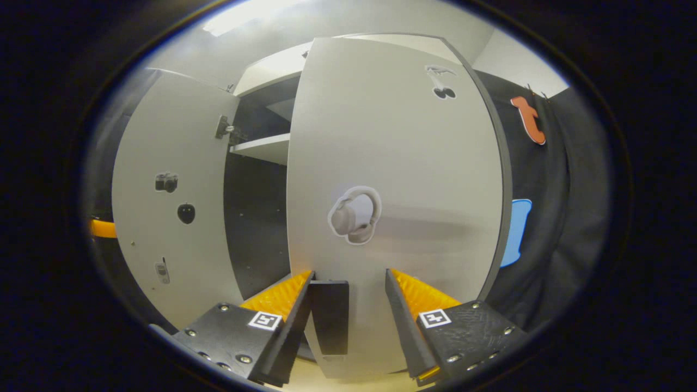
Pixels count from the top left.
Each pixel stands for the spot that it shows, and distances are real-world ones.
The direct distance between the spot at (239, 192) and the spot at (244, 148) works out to 4.9 in.
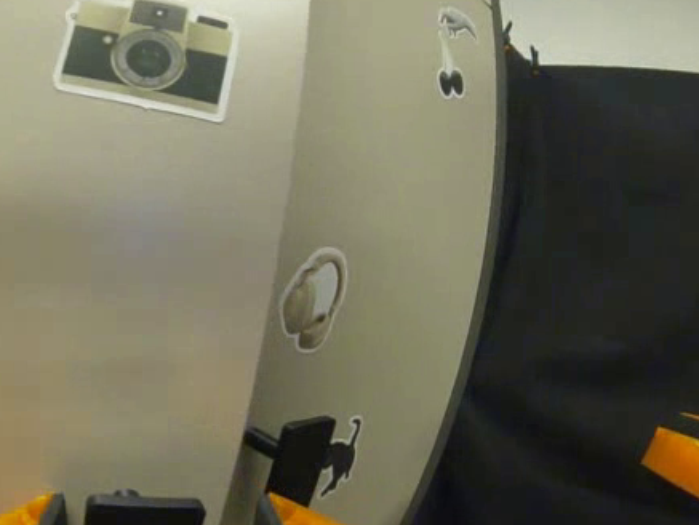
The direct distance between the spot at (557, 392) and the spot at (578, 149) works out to 28.1 in.
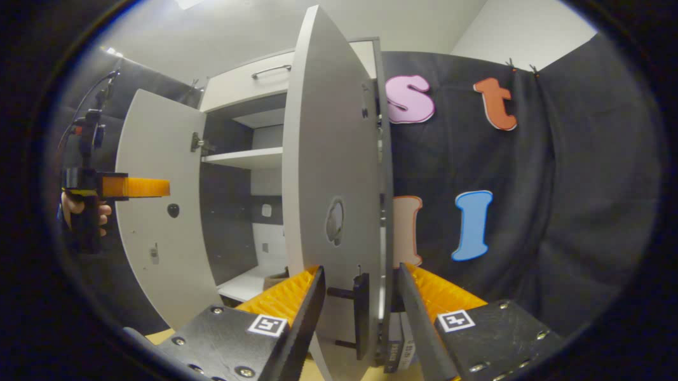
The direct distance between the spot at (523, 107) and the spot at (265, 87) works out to 36.6 in.
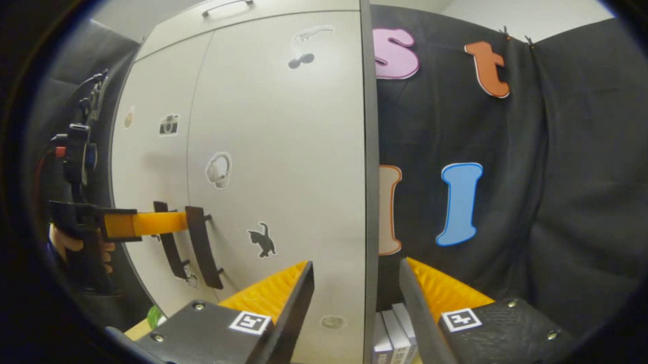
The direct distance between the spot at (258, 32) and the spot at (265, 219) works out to 12.5 in.
